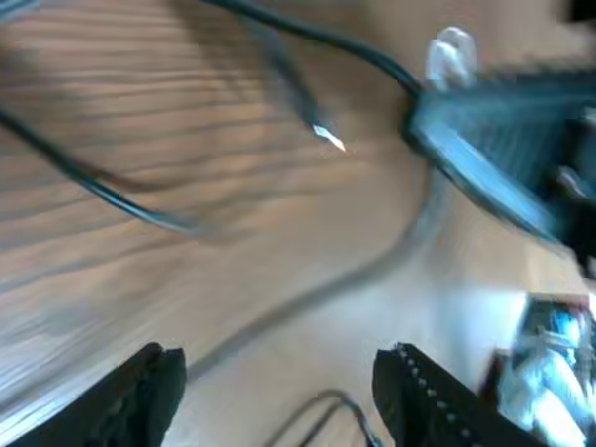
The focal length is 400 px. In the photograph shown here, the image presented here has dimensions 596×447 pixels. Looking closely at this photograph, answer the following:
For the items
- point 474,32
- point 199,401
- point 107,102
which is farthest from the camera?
point 474,32

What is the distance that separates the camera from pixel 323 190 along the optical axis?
29.9 cm

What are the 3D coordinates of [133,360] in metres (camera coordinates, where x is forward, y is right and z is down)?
(0.080, -0.034, 0.028)

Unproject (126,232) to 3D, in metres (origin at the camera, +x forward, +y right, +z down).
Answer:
(0.174, -0.076, 0.004)

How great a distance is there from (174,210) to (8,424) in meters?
0.10

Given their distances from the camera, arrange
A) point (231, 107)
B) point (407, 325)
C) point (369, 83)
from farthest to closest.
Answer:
1. point (407, 325)
2. point (369, 83)
3. point (231, 107)

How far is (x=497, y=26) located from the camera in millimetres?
799

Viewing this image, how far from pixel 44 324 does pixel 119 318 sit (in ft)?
0.10

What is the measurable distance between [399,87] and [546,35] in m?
0.54

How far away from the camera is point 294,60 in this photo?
27.9 centimetres

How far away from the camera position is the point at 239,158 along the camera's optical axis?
23.2 centimetres

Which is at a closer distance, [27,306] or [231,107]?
[27,306]

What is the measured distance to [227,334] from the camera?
21.8cm

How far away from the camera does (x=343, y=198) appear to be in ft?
1.05

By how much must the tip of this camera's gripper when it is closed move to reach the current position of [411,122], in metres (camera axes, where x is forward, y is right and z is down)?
(0.043, 0.043, -0.068)

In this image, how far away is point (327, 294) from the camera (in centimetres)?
29.6

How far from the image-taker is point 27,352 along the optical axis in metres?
0.14

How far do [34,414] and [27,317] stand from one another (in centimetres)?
3.5

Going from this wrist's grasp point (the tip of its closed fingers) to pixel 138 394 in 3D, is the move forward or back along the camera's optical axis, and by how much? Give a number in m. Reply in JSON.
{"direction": "back", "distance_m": 0.019}

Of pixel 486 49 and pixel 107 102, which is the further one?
pixel 486 49

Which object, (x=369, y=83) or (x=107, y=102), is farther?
(x=369, y=83)

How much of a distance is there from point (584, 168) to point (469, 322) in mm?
476

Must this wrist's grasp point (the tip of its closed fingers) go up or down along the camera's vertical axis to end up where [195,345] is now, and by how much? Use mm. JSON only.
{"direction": "down", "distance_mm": 28}

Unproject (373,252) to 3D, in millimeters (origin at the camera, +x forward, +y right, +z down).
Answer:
(357, 65, 26)

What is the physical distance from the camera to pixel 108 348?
16.5cm

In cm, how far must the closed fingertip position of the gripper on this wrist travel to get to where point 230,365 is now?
13.4

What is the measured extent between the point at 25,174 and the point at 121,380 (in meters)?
0.11
